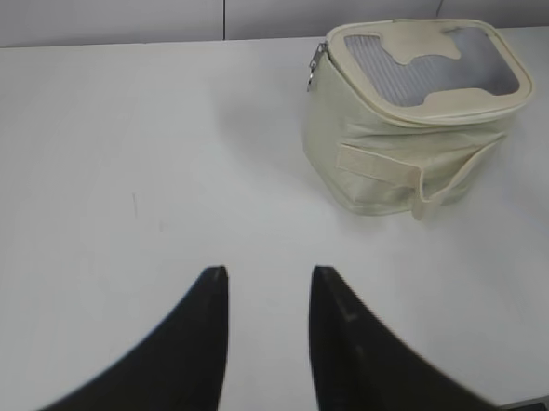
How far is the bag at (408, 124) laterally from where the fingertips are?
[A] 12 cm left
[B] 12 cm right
B
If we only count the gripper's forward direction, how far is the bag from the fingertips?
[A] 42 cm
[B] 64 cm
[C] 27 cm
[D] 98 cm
C
